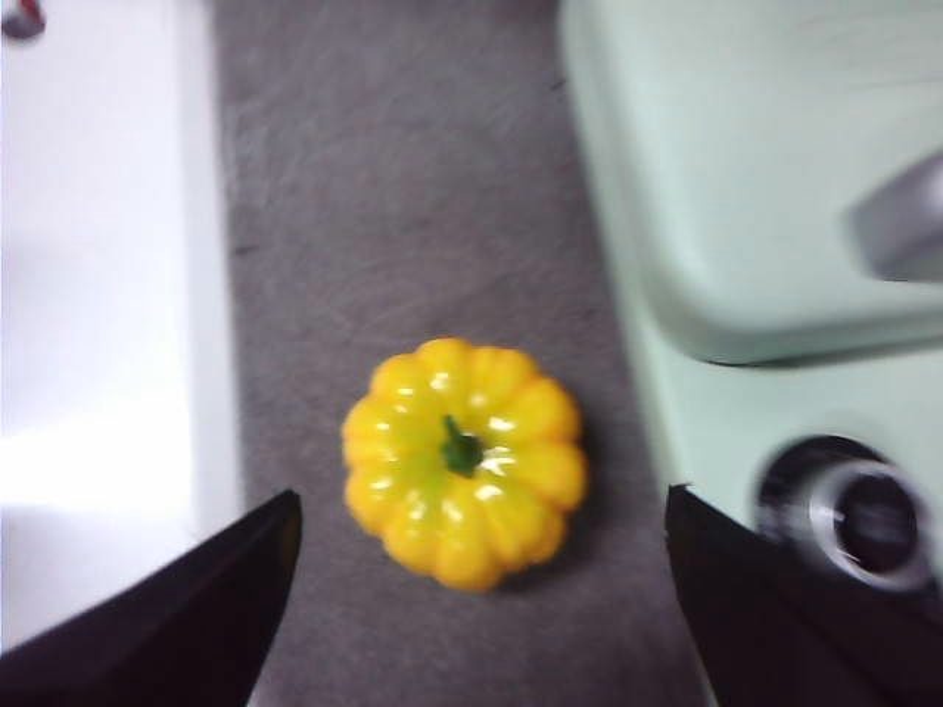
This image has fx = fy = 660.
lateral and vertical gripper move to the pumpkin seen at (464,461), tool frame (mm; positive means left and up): (6, -31)
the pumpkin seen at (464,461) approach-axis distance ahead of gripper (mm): 71
